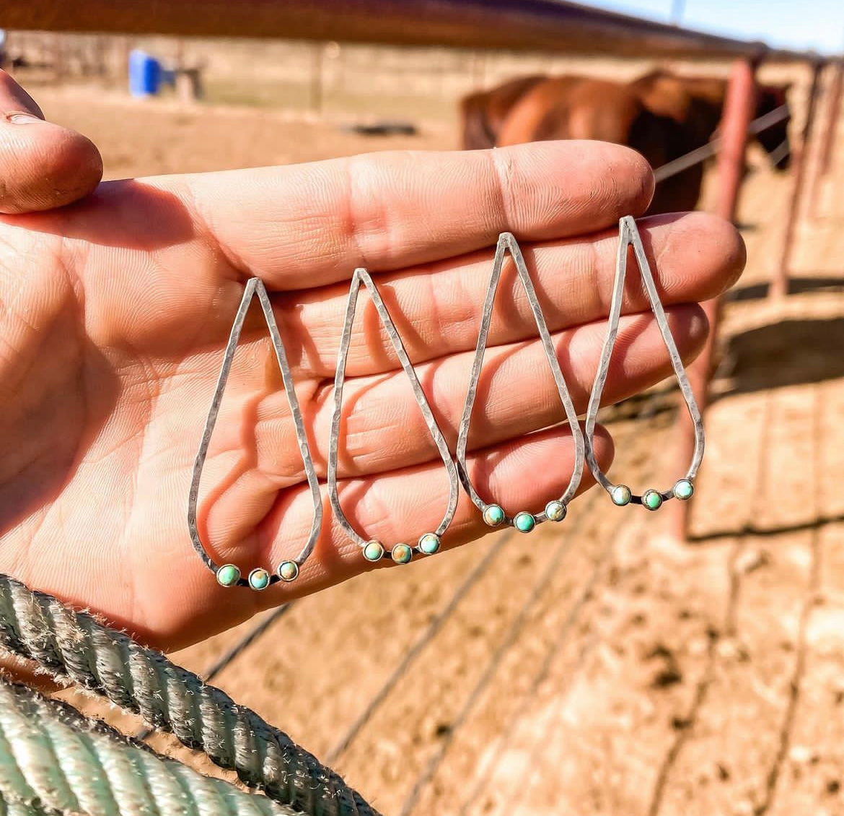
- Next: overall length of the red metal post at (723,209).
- 1.40 m
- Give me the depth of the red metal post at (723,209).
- 3.25 m
